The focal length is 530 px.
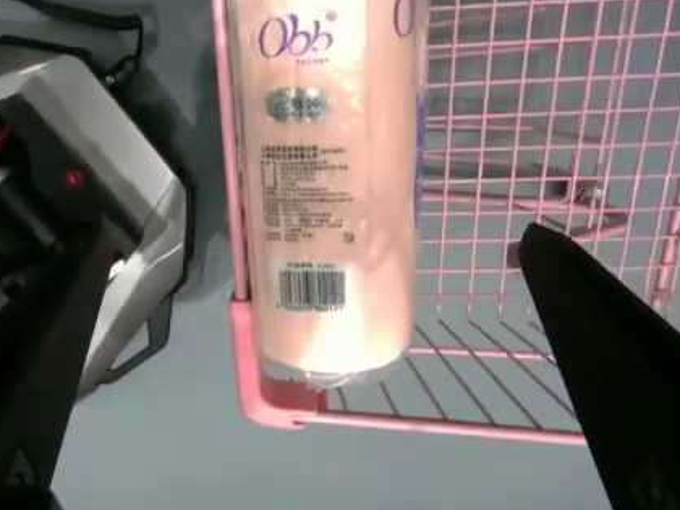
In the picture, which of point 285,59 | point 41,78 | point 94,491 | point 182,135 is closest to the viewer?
point 285,59

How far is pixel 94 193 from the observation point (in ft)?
2.45

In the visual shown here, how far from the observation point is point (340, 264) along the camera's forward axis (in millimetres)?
231

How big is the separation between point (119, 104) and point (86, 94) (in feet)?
0.15

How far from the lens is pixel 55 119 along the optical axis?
0.70m

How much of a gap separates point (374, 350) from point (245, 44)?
0.15 m

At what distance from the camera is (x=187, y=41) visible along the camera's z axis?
32.89 inches

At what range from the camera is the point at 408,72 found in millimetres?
226

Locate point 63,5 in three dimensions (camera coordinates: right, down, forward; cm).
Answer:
(-44.4, -40.4, 80.5)

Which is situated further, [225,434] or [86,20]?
[225,434]

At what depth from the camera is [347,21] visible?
7.91 inches

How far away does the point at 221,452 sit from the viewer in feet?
3.74

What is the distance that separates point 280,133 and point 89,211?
2.113 ft

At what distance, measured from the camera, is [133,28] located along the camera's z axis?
0.80 metres

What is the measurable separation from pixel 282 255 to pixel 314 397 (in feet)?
0.33

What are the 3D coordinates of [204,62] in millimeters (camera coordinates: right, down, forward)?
(-222, -315, 849)

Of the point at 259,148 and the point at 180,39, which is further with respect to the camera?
the point at 180,39

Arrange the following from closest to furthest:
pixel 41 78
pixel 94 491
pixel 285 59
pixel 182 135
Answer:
pixel 285 59, pixel 41 78, pixel 182 135, pixel 94 491

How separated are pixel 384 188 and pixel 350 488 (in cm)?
111.1

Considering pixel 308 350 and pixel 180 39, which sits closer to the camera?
pixel 308 350

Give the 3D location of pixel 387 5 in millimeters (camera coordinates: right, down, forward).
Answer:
(18, -95, 207)

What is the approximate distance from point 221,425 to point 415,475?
0.44 metres

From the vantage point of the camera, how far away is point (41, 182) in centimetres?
73.8
